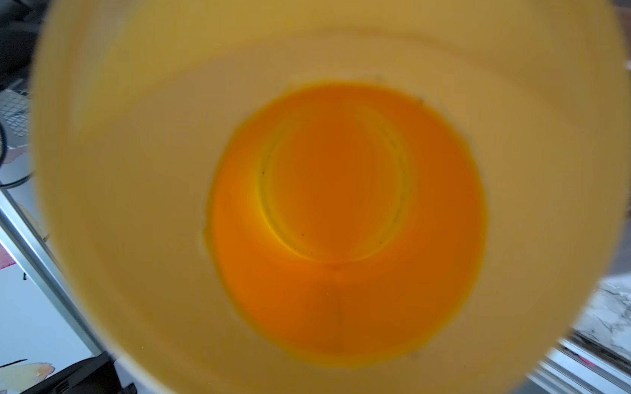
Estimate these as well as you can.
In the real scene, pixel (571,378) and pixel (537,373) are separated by 0.03 meters, point to point.
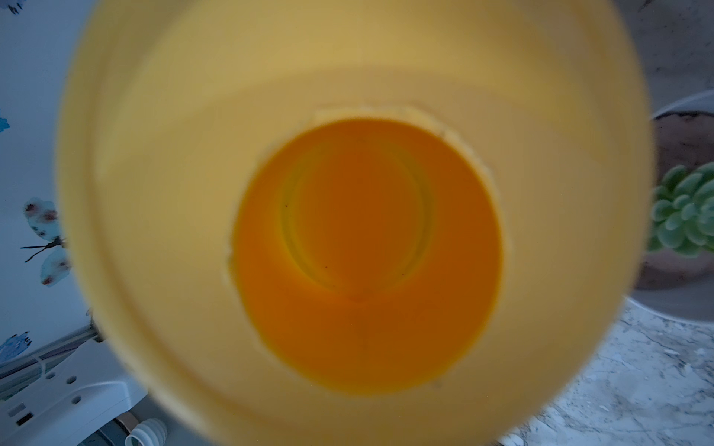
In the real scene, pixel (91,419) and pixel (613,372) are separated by 0.51 meters, point to point.
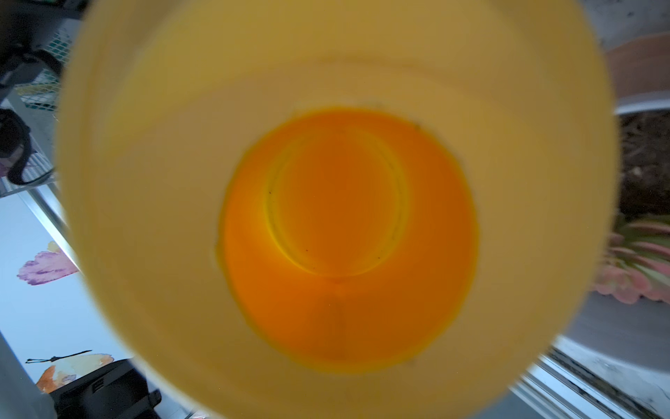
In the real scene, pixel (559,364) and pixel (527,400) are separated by 0.08 meters, point to point.
